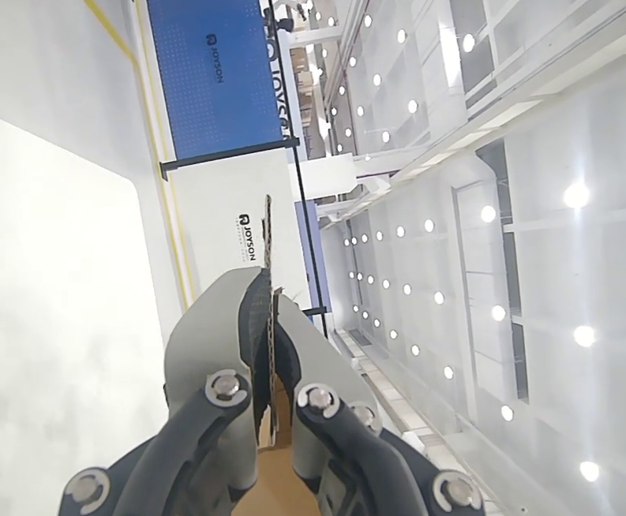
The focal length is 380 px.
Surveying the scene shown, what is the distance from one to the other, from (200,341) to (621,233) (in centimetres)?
488.5

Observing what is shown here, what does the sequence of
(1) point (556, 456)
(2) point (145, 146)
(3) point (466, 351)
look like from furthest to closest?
(3) point (466, 351) → (1) point (556, 456) → (2) point (145, 146)

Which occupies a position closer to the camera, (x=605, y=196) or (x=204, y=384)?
(x=204, y=384)

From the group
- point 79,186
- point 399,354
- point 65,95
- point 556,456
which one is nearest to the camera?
point 79,186

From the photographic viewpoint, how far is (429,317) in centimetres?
693.6

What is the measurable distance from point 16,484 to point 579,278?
518.2 cm

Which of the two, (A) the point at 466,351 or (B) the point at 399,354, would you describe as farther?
(B) the point at 399,354

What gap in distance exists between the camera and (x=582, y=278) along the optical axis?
170.50 inches

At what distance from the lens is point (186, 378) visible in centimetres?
9.5

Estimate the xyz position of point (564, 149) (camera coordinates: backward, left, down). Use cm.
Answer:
(-436.8, -268.6, -115.6)

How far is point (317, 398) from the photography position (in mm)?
84

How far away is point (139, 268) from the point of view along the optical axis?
2.303ft

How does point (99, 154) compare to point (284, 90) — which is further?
point (284, 90)

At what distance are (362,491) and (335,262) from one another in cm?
776.5

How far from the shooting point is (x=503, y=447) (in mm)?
5540

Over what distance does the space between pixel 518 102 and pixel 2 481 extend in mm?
5002

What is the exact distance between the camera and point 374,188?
6.401m

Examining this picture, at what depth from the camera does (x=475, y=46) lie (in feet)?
16.152

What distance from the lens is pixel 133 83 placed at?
2.847 metres

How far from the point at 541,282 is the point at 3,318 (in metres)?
5.433

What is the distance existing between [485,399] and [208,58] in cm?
585.1

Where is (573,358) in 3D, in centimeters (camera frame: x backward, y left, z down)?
(-450.8, -304.5, 116.9)

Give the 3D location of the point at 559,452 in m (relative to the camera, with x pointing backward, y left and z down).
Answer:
(-4.656, -3.101, 2.419)
